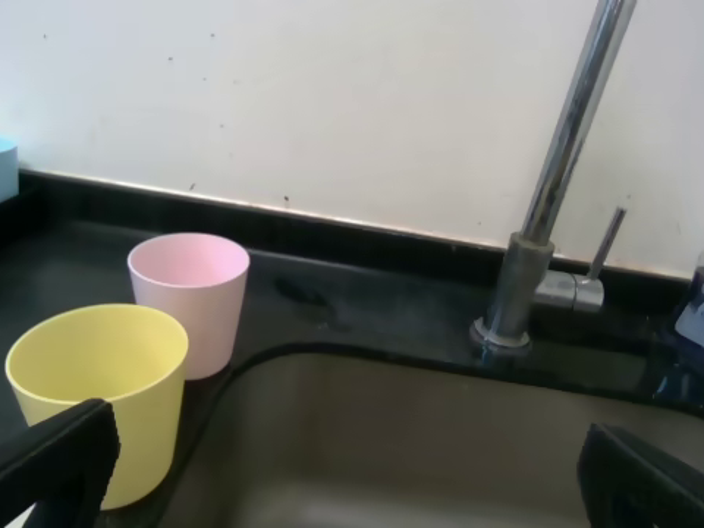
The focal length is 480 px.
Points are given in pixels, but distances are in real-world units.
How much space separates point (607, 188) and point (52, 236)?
0.557 metres

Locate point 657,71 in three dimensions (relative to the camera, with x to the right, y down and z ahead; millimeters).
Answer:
(273, -172, 429)

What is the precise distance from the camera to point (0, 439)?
0.884 feet

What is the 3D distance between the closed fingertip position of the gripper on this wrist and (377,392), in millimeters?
288

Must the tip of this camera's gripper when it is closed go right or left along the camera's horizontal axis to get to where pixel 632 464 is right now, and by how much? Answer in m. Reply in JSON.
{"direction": "right", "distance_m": 0.048}

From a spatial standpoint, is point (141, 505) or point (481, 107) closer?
point (141, 505)

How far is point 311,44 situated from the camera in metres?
0.433

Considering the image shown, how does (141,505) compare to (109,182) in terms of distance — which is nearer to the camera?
(141,505)

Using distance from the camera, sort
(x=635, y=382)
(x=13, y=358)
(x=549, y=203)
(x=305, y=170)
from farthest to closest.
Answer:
(x=305, y=170) → (x=635, y=382) → (x=549, y=203) → (x=13, y=358)

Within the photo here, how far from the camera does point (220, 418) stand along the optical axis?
0.315 meters

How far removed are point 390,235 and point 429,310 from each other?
0.289 ft

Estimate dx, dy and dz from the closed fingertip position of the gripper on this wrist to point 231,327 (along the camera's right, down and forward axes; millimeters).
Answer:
(-82, 8, 231)

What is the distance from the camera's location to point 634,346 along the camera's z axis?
0.452m

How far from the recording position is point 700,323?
439 millimetres

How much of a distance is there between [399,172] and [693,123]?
27.4 cm

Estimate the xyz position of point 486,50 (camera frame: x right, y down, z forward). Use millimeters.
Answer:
(119, -189, 427)

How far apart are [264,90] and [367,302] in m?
0.222

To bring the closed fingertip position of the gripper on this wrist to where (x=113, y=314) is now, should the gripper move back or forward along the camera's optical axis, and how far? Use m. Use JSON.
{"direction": "forward", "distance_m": 0.161}

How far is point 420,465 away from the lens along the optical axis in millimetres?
343

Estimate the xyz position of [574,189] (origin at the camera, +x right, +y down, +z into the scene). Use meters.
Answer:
(0.221, -0.074, 0.478)

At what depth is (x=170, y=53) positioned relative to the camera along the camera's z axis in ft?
1.455

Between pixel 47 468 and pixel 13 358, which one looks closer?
pixel 47 468

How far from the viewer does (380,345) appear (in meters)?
0.397

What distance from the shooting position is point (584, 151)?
0.462 m

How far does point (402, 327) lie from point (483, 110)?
0.705ft

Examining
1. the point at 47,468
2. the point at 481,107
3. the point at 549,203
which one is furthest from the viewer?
the point at 481,107

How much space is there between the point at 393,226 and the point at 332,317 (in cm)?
13.2
